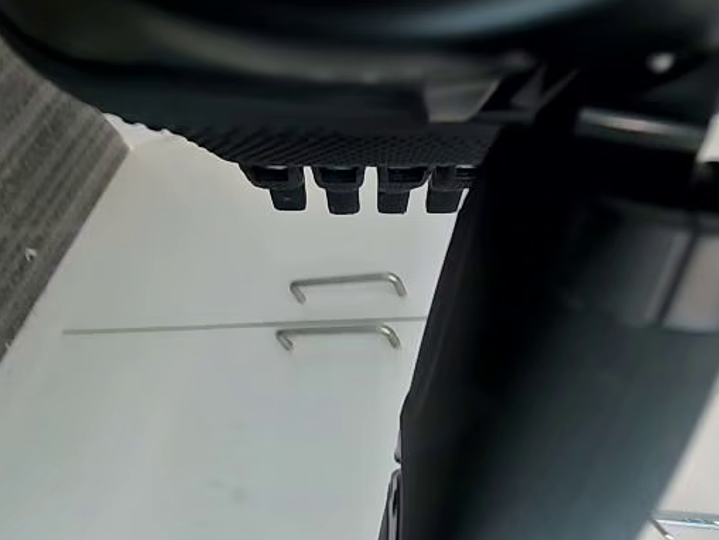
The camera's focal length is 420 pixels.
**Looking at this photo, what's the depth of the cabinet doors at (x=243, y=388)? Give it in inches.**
18.0 inches

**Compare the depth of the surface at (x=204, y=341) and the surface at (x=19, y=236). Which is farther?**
the surface at (x=19, y=236)

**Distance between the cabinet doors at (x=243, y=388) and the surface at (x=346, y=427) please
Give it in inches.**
5.2 inches

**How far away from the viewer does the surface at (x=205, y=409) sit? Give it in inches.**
18.1 inches

